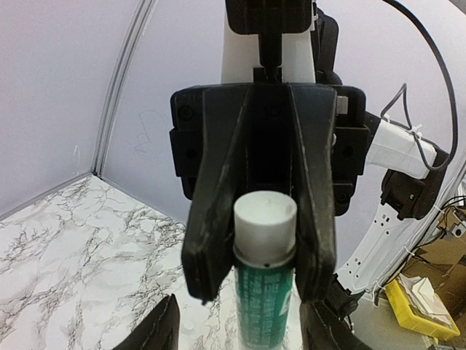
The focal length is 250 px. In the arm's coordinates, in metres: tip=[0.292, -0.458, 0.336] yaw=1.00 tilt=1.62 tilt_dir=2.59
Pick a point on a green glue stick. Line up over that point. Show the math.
Green glue stick: pixel (264, 248)
Going straight down, the gripper lands at: (239, 308)
Offset right in the picture: about -0.013 m, after correcting for the viewing angle (in raw pixels, the point is right of the landing spot)
Offset up in the picture: about -0.018 m, after correcting for the viewing angle (in raw pixels, the point is above the landing spot)
Picture right, in the arm's axes = (cos(yaw), sin(yaw)) = (cos(1.00), sin(1.00)) = (0.540, 0.841)
Picture up, in the arm's axes = (-sin(yaw), cos(yaw)) = (-0.841, 0.540)
Move = offset right * picture right + offset up * picture up = -0.013 * (0.540, 0.841) + (-0.018) * (-0.841, 0.540) = (0.008, -0.021) m
Goal = tip + move = (0.292, -0.458) + (0.008, -0.021) = (0.300, -0.479) m
Distance to move = sqrt(0.008^2 + (-0.021)^2) = 0.022 m
Lined up already (within 0.02 m)? 0.022 >= 0.02, so no
